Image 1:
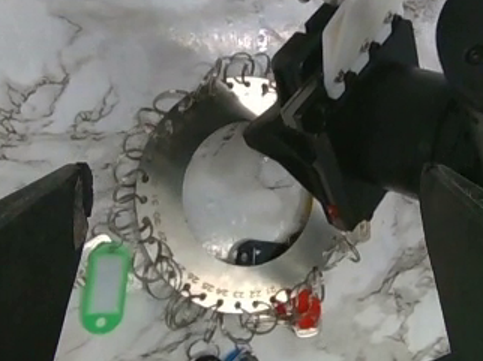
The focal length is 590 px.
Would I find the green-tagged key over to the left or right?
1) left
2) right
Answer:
1
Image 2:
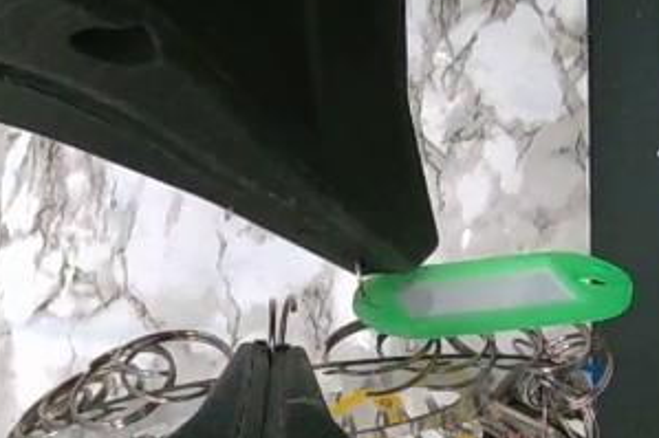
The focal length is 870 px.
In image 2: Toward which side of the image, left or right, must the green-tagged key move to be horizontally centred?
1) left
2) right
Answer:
1
